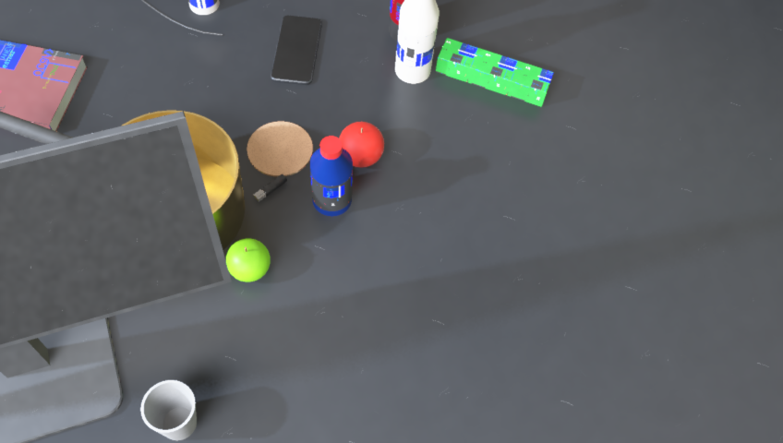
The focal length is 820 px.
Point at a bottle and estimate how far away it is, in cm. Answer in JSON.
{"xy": [331, 177], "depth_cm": 114.6}
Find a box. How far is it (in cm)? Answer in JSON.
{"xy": [494, 72], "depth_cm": 133.9}
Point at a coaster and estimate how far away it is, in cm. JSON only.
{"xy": [280, 149], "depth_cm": 128.6}
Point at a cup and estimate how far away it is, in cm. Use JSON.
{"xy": [170, 410], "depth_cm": 107.7}
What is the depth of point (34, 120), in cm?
125.8
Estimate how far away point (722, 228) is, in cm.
126.3
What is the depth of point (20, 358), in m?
1.046
